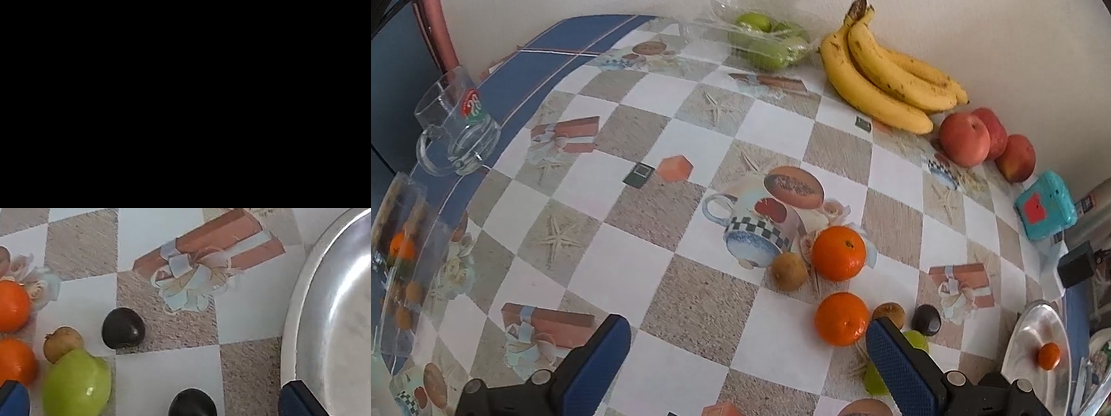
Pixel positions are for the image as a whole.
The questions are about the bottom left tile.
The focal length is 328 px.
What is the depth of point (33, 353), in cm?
21.1
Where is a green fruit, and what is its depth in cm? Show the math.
Position in the image: (76, 390)
Endpoints: (50, 366), (99, 415)
Apparent size = sqrt((99 - 50)^2 + (415 - 366)^2) = 69 px
Real size ≈ 3.9 cm
Depth = focal length * real size / apparent size = 328 * 3.9 / 69 = 18.5 cm
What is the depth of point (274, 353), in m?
0.181
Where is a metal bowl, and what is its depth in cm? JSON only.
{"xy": [329, 300], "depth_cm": 17.4}
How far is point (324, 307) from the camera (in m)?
0.171
